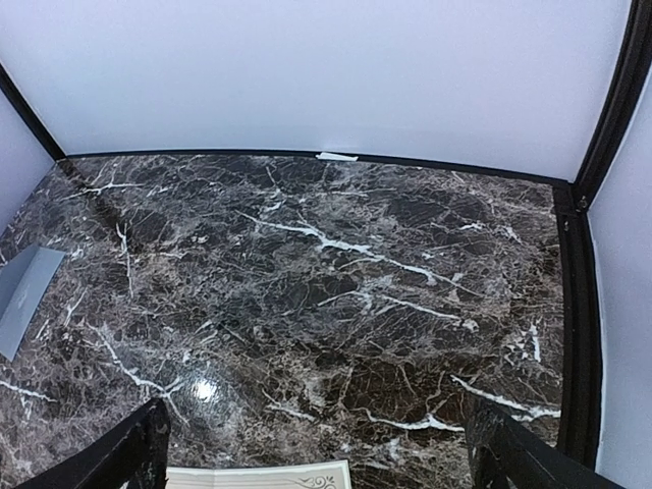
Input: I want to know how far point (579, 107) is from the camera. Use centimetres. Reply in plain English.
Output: Depth: 32.3 cm.
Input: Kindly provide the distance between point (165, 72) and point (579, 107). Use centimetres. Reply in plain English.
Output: 60.3 cm
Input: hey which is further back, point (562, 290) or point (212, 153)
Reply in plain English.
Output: My answer is point (212, 153).
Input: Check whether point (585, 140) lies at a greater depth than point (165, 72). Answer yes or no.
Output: No.
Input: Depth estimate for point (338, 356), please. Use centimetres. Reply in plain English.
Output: 32.8 cm.
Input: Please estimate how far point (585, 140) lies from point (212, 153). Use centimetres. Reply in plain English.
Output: I get 58.8 cm.
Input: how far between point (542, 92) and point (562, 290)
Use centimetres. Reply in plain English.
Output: That's roughly 23.4 cm.
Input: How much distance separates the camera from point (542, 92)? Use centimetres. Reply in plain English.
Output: 33.2 cm from the camera.
